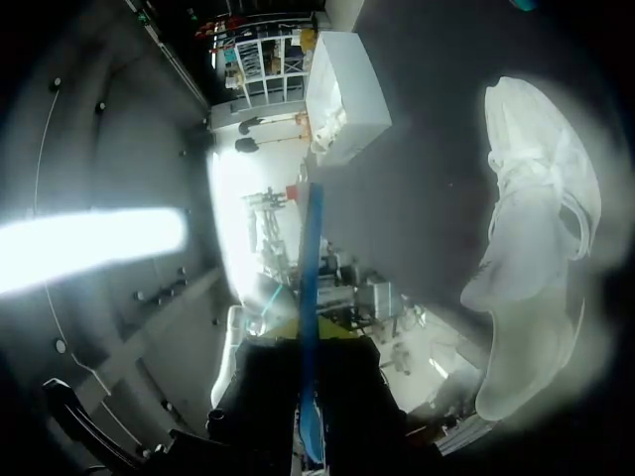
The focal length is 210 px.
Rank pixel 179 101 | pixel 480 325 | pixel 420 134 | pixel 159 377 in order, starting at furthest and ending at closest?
pixel 179 101, pixel 159 377, pixel 420 134, pixel 480 325

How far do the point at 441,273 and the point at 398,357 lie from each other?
2.403 metres

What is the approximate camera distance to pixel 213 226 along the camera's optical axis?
476.2cm

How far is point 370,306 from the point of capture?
77.56 inches

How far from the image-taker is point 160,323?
2.121 meters

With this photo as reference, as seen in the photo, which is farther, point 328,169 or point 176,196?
point 176,196

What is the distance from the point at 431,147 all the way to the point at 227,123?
5549 mm

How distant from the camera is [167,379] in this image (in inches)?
84.40

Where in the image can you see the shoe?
(536, 228)

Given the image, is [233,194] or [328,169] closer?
[328,169]

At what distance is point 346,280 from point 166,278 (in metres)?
3.074

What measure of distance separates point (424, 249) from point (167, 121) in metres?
4.756

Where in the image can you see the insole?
(310, 269)

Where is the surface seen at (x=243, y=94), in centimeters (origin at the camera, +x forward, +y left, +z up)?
(433.9, 175.8, 383.8)

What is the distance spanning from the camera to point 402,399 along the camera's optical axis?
2035mm

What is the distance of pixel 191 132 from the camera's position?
417.2cm

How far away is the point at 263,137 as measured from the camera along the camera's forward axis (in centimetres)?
457.4

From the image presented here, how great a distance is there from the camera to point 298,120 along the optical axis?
4.545m

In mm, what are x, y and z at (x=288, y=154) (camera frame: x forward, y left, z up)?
(4657, 525, 2044)
